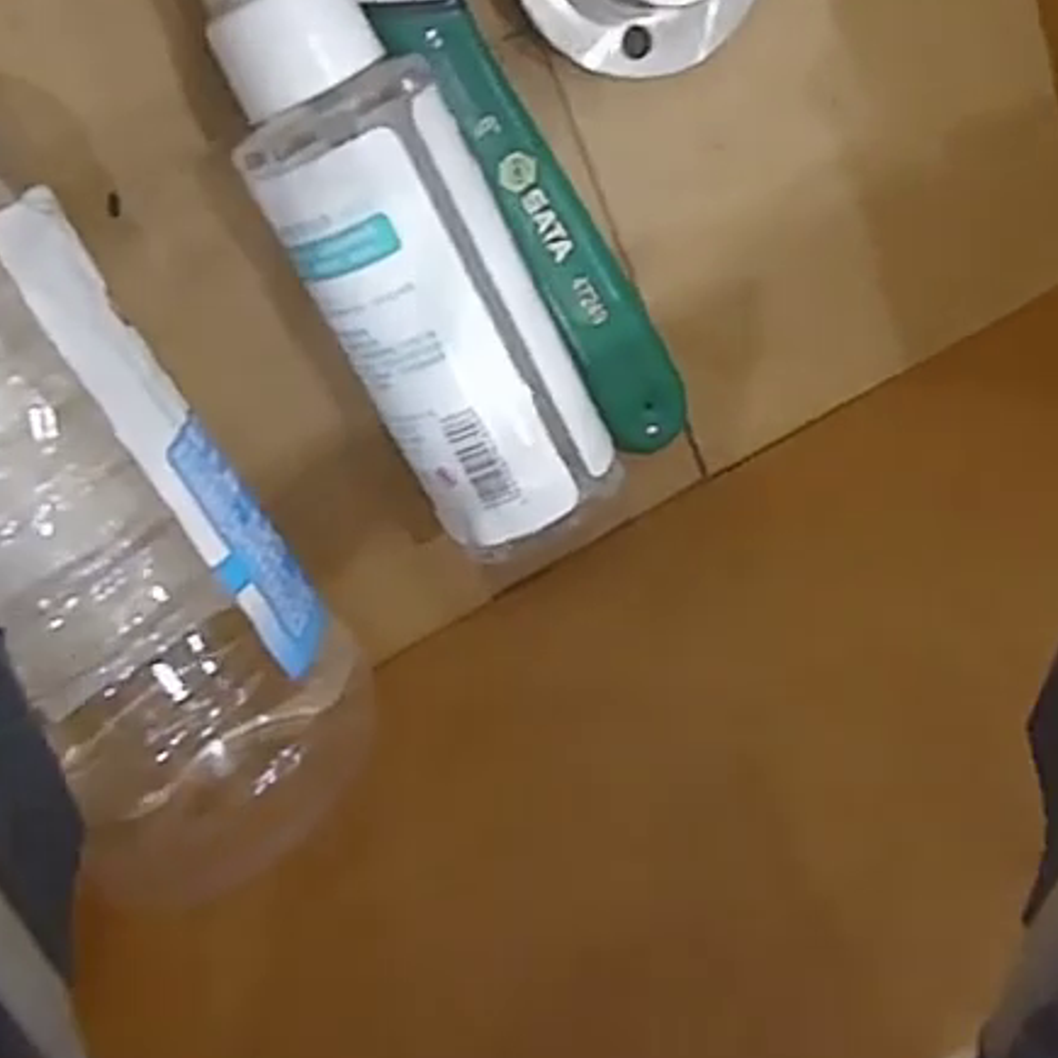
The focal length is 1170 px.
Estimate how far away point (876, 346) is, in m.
0.279
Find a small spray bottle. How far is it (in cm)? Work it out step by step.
Position in the image: (361, 173)
Endpoints: (278, 233), (463, 143)
Size in the image = √((463 − 278)² + (233 − 143)²) = 206 px
True size ≈ 3.7 cm
Distance from the camera = focal length × true size / size in the image = 1170 × 3.7 / 206 = 21.0 cm
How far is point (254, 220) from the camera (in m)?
0.232
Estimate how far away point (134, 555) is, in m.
0.189
